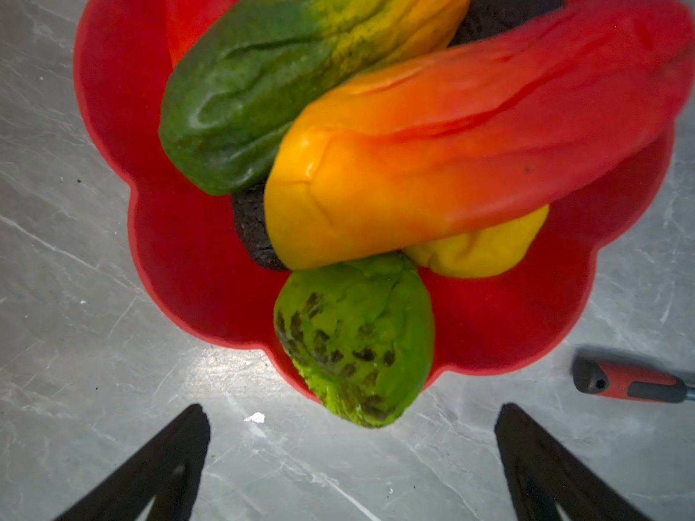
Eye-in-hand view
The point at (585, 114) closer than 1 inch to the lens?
no

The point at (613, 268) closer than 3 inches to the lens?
no

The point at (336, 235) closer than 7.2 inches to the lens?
yes

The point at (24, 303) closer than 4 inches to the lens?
no

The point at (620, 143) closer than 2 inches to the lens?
no

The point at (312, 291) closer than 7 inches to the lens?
yes

